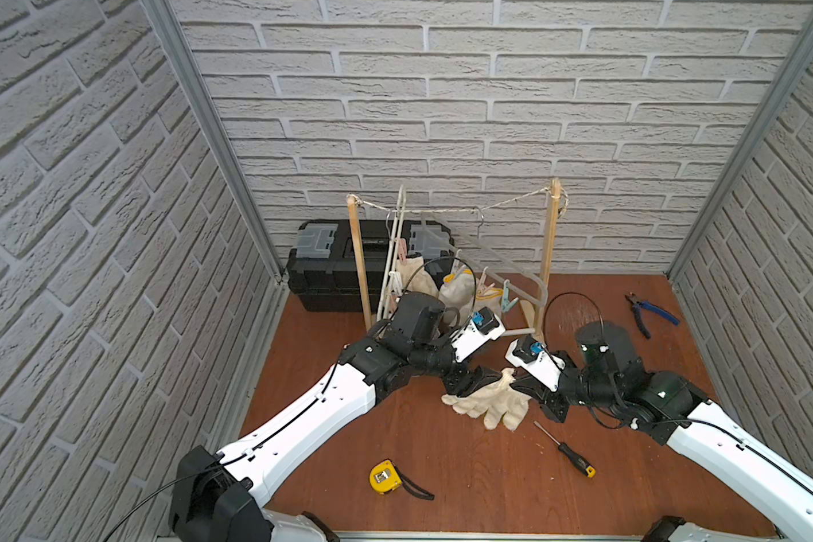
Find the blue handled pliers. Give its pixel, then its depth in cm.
(638, 305), 114.7 cm
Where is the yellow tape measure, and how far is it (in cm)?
(385, 476), 83.2 cm
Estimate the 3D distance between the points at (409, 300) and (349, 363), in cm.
11.8
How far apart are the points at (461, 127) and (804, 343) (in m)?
0.822
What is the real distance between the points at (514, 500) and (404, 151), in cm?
81.1
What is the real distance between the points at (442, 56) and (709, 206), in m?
0.754
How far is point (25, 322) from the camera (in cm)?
52.5
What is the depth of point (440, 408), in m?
0.955
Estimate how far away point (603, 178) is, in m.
1.040
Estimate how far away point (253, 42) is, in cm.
80.2
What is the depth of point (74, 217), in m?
0.593
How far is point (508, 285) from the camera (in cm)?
83.1
